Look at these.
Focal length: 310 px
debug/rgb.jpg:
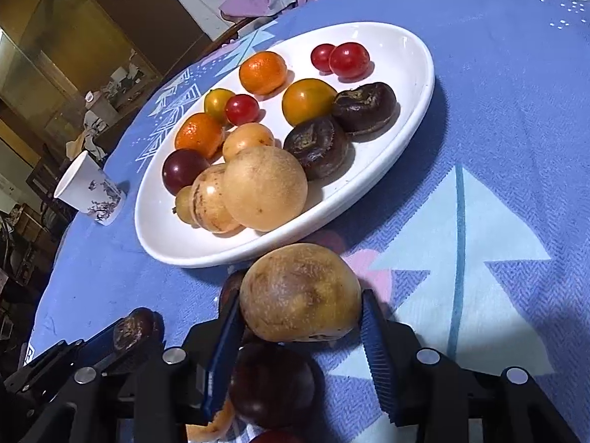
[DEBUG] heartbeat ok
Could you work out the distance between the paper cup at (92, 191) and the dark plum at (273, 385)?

33.5 centimeters.

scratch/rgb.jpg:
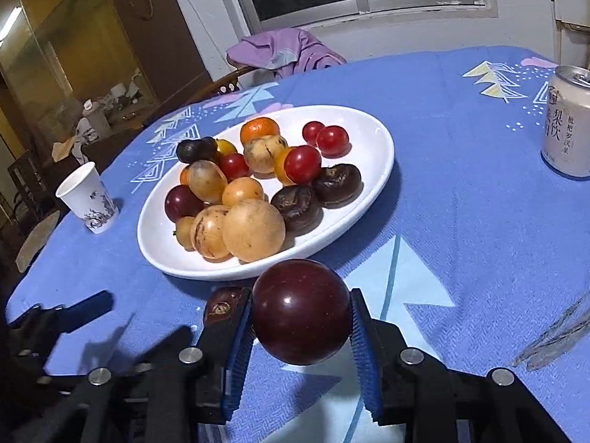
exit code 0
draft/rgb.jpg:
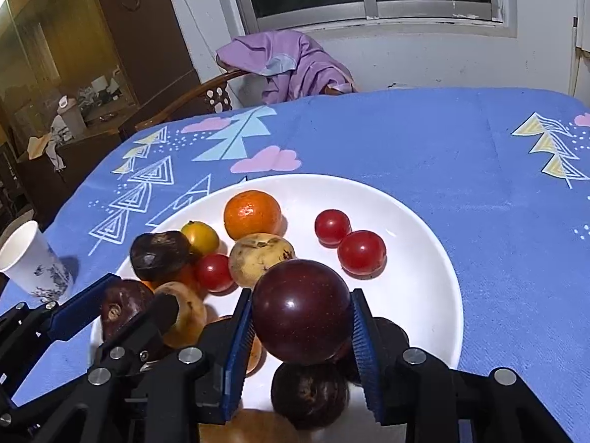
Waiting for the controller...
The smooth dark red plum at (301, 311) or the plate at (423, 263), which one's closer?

The smooth dark red plum.

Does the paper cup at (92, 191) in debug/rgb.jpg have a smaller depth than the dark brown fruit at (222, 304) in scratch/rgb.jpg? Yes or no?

No.

